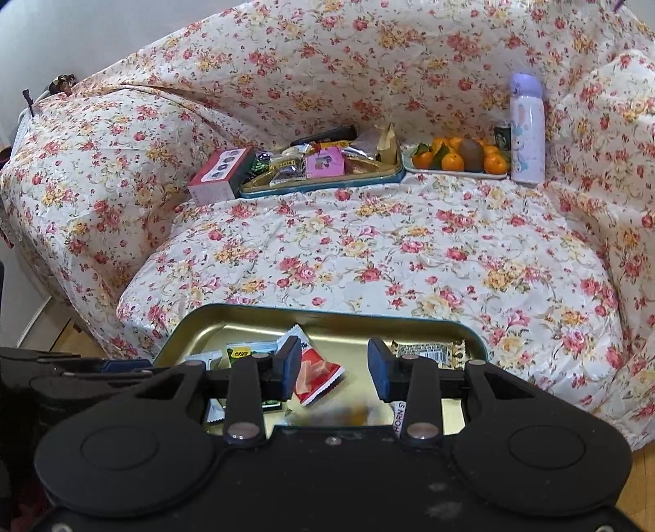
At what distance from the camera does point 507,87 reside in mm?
423

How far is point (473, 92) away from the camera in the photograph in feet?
1.510

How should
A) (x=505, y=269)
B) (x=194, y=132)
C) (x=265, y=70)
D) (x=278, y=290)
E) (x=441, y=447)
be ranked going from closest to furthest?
(x=441, y=447), (x=505, y=269), (x=278, y=290), (x=265, y=70), (x=194, y=132)

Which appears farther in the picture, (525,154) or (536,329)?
(525,154)

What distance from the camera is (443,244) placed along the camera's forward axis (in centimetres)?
36.9

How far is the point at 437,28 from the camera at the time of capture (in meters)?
0.385

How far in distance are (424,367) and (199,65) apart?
2.297ft

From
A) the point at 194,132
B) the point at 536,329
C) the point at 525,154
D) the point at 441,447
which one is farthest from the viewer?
the point at 194,132

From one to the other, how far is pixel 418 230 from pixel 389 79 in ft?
1.046

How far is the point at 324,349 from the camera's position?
0.950ft

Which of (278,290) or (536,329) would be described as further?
(278,290)

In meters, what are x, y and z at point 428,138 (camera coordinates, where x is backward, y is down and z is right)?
(-0.583, -0.276, 0.196)

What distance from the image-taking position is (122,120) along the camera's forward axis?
0.468m

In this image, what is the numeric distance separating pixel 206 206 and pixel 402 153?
0.410m

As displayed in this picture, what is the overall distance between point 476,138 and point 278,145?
0.445m

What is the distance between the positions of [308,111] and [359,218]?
312mm

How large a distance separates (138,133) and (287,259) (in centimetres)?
43.3

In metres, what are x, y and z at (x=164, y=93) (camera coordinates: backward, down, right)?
(-0.540, -0.406, -0.396)

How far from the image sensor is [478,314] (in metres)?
0.281

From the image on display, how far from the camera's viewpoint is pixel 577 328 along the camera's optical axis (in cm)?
23.4

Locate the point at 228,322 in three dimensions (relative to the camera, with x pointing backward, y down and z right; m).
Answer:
(-0.332, 0.061, -0.123)

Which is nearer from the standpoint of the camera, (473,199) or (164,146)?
(473,199)

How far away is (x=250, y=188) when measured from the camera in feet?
1.746
